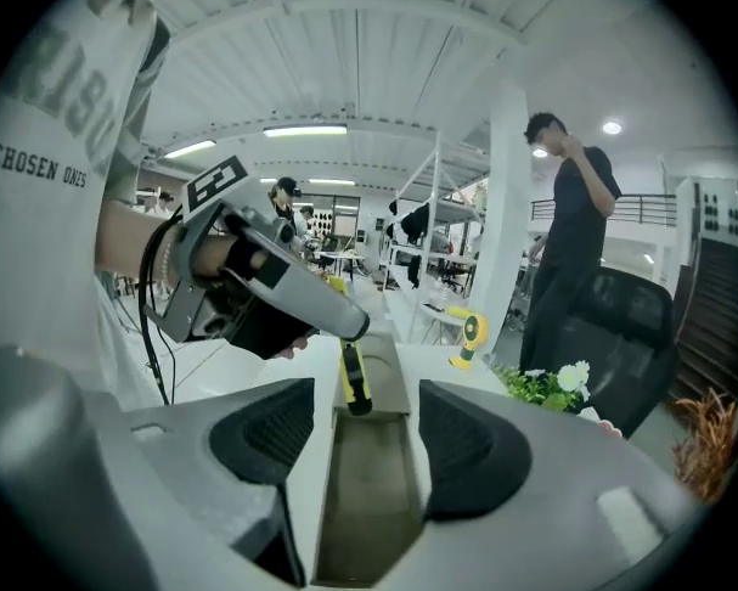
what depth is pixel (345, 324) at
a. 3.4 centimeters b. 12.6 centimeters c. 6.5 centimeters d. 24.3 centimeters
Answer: b
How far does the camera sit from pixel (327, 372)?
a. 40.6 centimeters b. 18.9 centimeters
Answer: a
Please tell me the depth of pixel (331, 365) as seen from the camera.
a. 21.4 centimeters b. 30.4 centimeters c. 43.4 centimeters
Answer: c
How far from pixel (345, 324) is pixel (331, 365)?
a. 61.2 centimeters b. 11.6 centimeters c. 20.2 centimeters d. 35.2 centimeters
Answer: d
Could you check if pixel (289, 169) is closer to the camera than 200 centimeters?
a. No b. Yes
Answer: a
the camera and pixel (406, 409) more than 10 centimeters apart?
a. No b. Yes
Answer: b
